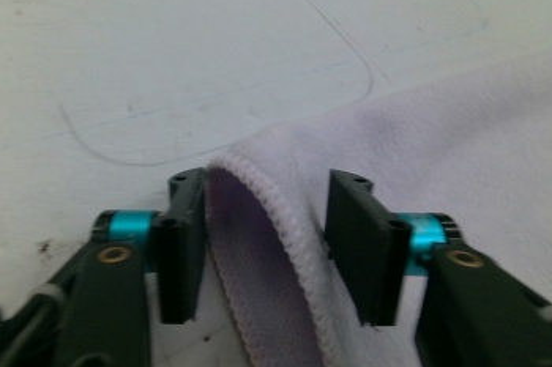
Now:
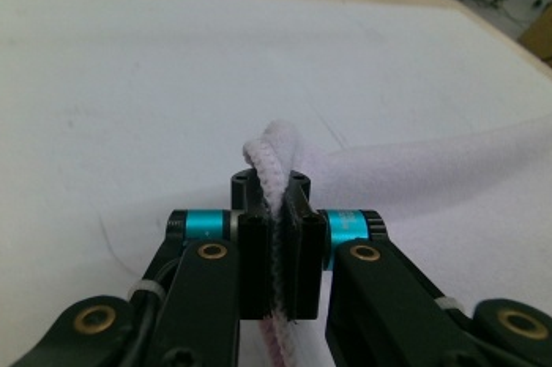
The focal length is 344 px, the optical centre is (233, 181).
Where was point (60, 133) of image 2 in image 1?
[8, 24]
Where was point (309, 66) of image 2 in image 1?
out of view
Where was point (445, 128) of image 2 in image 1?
[451, 12]
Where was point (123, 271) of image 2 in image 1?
[92, 158]
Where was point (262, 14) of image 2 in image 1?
out of view
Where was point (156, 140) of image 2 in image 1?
[123, 29]
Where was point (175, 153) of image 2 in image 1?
[145, 41]
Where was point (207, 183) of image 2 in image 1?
[184, 69]
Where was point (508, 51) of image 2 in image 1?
out of view
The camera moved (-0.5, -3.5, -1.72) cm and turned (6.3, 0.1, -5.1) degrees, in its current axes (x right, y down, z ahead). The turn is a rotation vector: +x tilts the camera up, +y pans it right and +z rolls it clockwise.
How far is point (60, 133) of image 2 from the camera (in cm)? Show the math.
In image 1: (8, 24)
Lens distortion: small
Corrected for the turn = (8, 24) rotated by (-6.3, -0.1, 5.1) degrees = (30, 49)
Shift in y = 49 - 133 = -84 px
Pixels from centre = 49 - 181 = -132 px
Depth = (focal length × move down - pixels from centre × move ahead) / shift = (344 × (-3.5) - (-132) × (-1.72)) / (-84) = (-1204 - 227.04) / (-84) = -1431.04 / (-84) = 17.0 cm
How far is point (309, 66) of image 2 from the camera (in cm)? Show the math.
In image 1: out of view, so can't triangulate
Depth ≈ 26.0 cm
